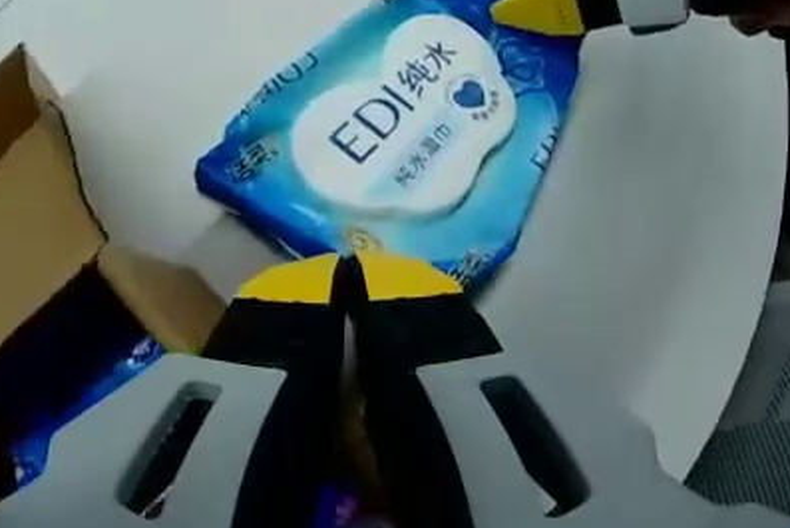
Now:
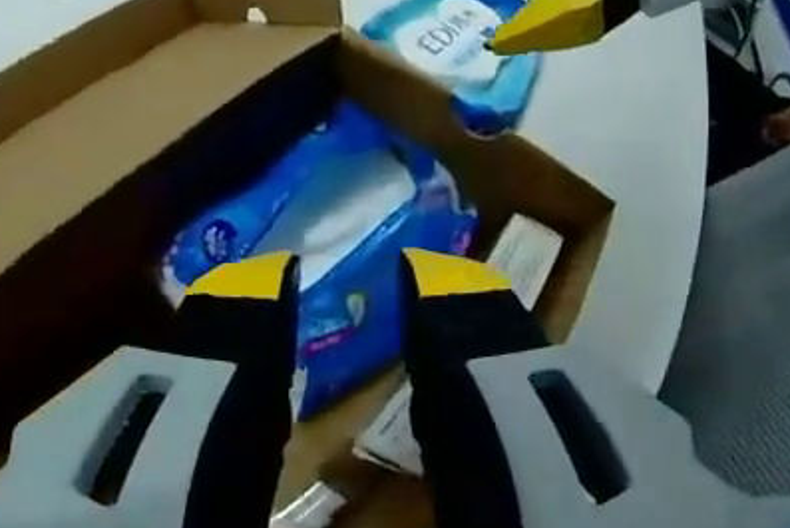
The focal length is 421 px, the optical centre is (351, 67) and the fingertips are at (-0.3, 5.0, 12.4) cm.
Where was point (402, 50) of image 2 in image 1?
[294, 166]
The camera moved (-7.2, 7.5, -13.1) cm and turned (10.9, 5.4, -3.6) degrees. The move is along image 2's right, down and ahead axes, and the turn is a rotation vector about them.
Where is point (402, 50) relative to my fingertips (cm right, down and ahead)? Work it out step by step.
Match in image 1: (294, 166)
Lens distortion: small
Without the rotation = (294, 166) rotated by (-10.9, -5.4, 3.6) degrees = (238, 253)
Shift in y = 253 - 50 = 203 px
Pixels from centre = 253 - 67 = 186 px
Depth = (focal length × move down - pixels from centre × move ahead) / shift = (421 × 7.5 - 186 × (-13.1)) / 203 = (3157.5 - (-2436.6)) / 203 = 5594.1 / 203 = 27.6 cm
Right of the camera = (x - centre x) × depth / focal length = (402 - 351) × 27.6 / 421 = 3.3 cm
Down from the camera = (y - centre y) × depth / focal length = (50 - 67) × 27.6 / 421 = -1.1 cm
From the fingertips = (right, down, depth) - fingertips = (3.3, -1.1, 27.6) - (-0.3, 5.0, 12.4) = (3.6, -6.1, 15.2) cm
Would the fingertips close on that exact spot? no
